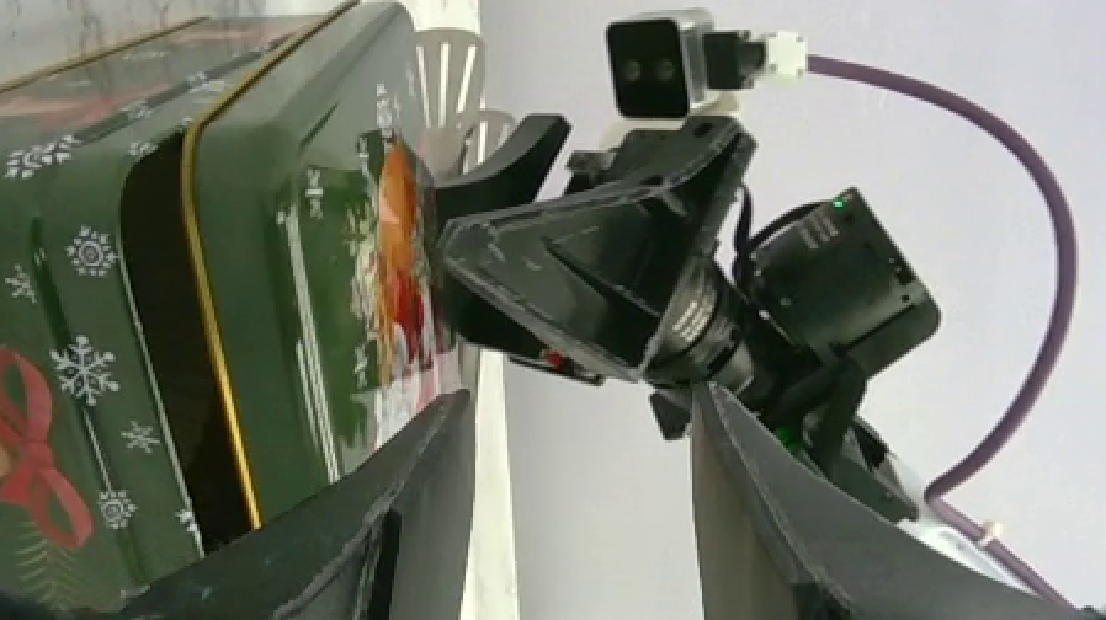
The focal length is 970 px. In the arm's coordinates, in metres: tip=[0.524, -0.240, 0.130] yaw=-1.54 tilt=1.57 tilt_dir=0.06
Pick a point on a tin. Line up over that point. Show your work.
Tin: at (82, 311)
Going straight down, the gripper lands at: (174, 437)
Gap right in the picture ≈ -0.024 m
Gap up in the picture ≈ 0.008 m
Picture right, in the arm's axes = (cos(yaw), sin(yaw)) = (cos(-1.54), sin(-1.54)) = (0.031, -1.000)
Picture up, in the arm's axes = (-sin(yaw), cos(yaw)) = (1.000, 0.031)
Move = gap right × picture right + gap up × picture up = -0.024 × (0.031, -1.000) + 0.008 × (1.000, 0.031) = (0.007, 0.024) m
New position = tip + move = (0.524, -0.240) + (0.007, 0.024) = (0.531, -0.216) m
Distance to move = √(0.007² + 0.024²) = 0.025 m
Lined up to begin with (within 0.02 m)? 0.025 ≥ 0.02, so no
